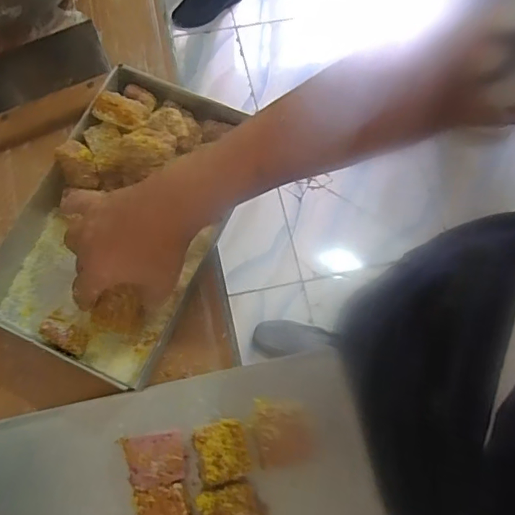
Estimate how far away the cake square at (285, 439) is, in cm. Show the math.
Opposite edges: (280, 403), (280, 468)
Actual size ≈ 5.3 cm
Size in the image = 468 − 403 = 65 px
Focal length ≈ 490 px
Depth = focal length × actual size / size in the image = 490 × 5.3 / 65 = 40.0 cm
